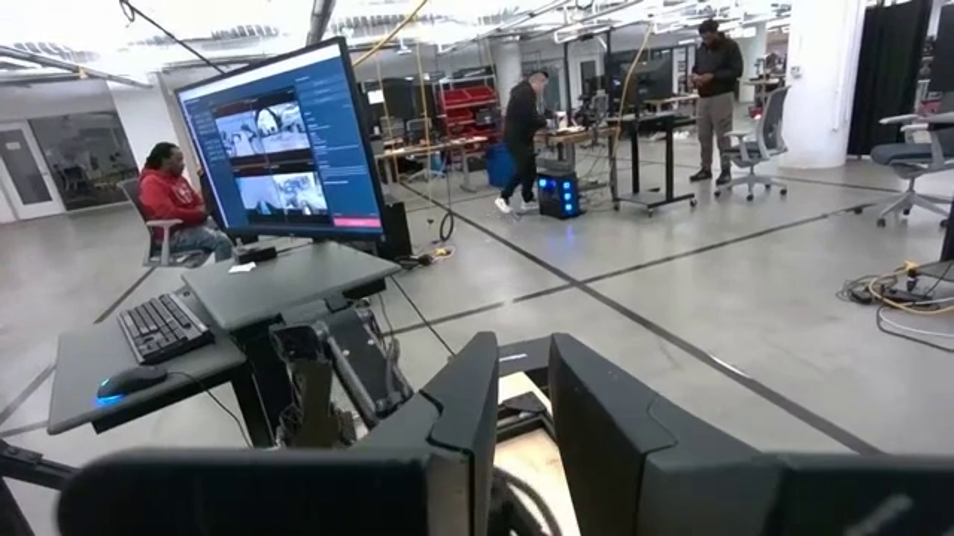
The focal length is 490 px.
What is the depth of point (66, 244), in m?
5.305
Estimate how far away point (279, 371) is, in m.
1.129
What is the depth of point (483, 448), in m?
0.077
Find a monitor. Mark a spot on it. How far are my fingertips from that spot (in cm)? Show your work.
Where the fingertips would meet: at (524, 351), depth ≈ 10.9 cm
Monitor: at (276, 142), depth ≈ 115.1 cm
Forward = object depth - fingertip depth = 115.1 - 10.9 = 104.2 cm
Right of the fingertips ≈ -49.0 cm
Down from the fingertips ≈ -32.2 cm
Total distance = √(forward² + right² + down²) = √(104.2² + (-49.0)² + (-32.2)²) = 119.6 cm
